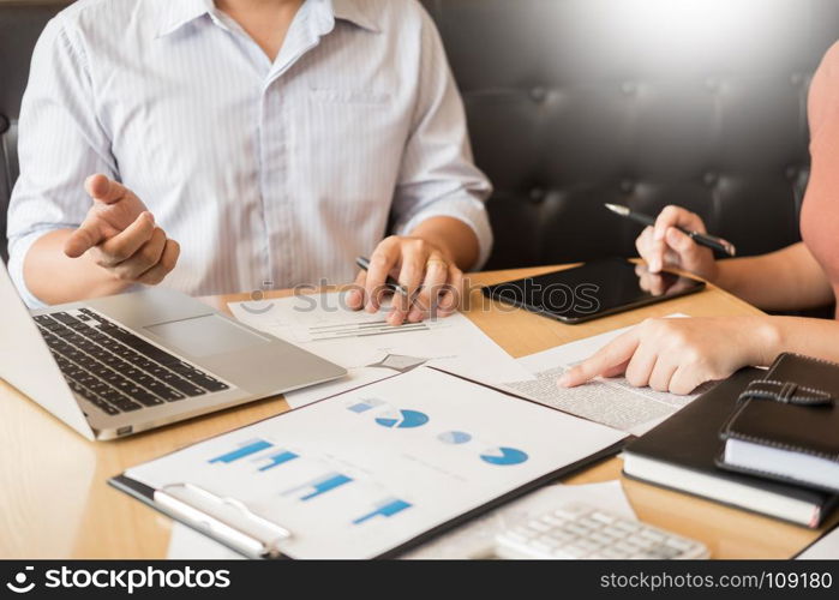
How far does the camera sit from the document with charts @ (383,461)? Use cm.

about 114.9 cm

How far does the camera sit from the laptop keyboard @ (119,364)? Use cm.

about 134.6 cm

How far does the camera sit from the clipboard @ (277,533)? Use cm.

about 105.5 cm

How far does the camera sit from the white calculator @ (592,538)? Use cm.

about 104.2 cm

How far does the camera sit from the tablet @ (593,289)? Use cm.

about 163.4 cm

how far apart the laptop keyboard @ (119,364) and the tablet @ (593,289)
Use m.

about 0.550 m

